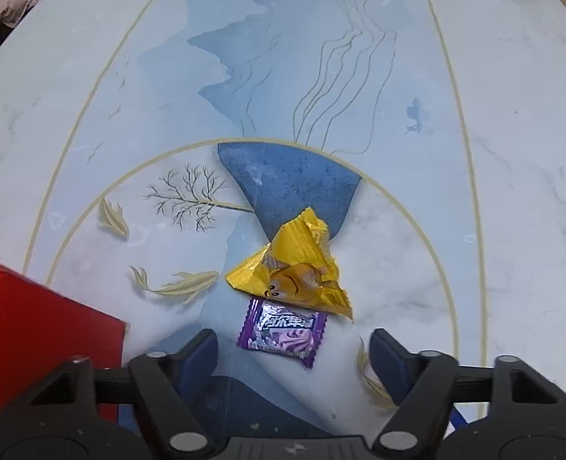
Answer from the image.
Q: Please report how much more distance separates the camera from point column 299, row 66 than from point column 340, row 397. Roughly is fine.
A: 8 cm.
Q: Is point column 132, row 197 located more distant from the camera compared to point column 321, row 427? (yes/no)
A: Yes.
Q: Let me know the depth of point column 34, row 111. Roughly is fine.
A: 23 cm.
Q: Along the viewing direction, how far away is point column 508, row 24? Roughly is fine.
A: 31 cm.
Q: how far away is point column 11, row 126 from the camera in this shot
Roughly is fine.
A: 22 cm.
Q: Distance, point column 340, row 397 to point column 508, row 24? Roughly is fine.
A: 44 cm.
